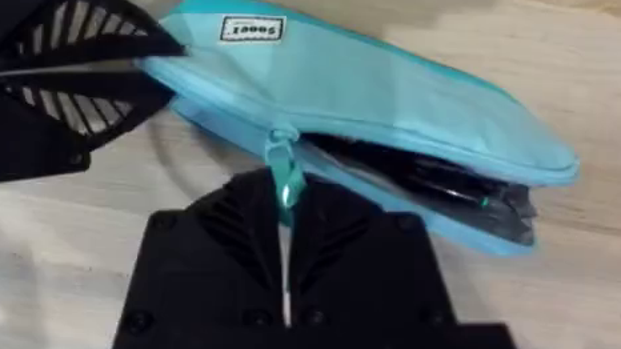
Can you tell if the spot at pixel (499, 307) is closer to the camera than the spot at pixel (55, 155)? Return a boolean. false
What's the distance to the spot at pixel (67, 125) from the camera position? 19.2 centimetres
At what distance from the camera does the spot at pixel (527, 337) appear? 36.4 centimetres
